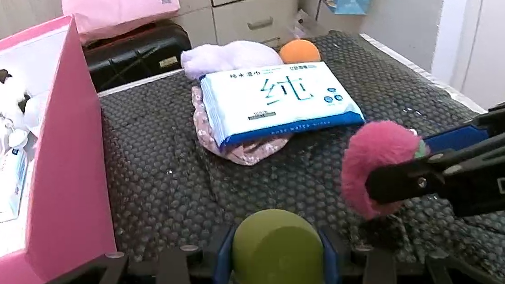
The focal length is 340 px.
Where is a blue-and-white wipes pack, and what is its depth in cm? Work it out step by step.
Pixel: (262, 103)
Opposite edges: (207, 112), (343, 88)
Size in the image = sqrt((343 - 207)**2 + (112 - 88)**2) = 138 px
Actual size ~ 11.8 cm
Distance from the camera = focal length * actual size / size in the image = 340 * 11.8 / 138 = 29.1 cm
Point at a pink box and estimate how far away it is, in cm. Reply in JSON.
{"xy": [67, 229], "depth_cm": 12.1}
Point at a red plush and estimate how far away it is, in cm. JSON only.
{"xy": [382, 142], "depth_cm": 17.1}
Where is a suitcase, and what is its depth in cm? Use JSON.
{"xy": [148, 51], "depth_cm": 81.3}
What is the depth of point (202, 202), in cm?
23.9
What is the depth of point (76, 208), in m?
0.146
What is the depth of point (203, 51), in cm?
31.7
